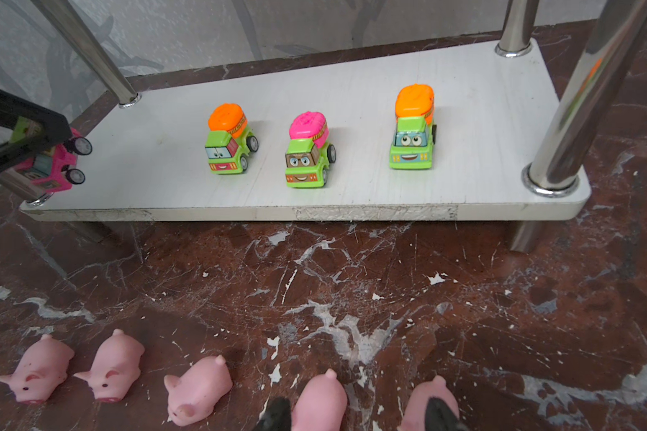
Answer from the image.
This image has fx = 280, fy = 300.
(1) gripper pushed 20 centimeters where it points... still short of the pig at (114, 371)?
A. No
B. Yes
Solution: A
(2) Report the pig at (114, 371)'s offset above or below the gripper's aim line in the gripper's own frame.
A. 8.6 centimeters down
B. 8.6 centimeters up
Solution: A
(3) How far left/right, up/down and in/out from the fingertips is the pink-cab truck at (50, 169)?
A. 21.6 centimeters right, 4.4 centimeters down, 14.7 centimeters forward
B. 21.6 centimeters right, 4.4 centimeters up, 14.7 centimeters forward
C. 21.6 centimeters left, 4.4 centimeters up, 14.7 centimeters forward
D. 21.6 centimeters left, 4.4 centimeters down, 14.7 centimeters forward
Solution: C
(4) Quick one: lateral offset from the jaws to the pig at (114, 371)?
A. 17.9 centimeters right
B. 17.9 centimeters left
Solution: B
